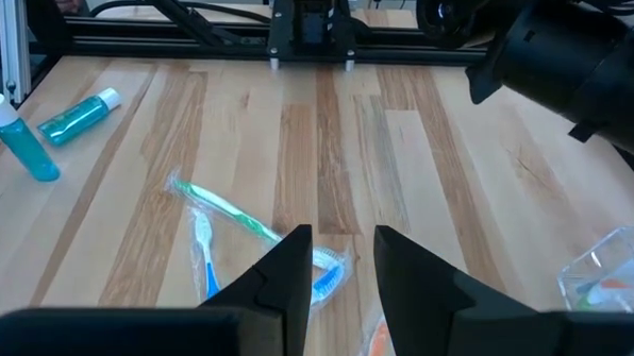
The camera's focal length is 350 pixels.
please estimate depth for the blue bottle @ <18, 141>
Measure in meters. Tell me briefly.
The blue bottle @ <18, 141> lies at roughly 0.303m from the camera.
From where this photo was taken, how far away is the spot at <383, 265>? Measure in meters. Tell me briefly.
From the lens, the spot at <383, 265> is about 0.093m away.
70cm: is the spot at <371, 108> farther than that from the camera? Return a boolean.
False
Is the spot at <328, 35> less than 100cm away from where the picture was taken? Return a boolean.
True
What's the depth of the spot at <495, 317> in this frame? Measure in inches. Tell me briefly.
The camera is separated from the spot at <495, 317> by 2.1in.
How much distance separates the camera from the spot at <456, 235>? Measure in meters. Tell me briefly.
Along the camera's viewing axis, the spot at <456, 235> is 0.328m out.
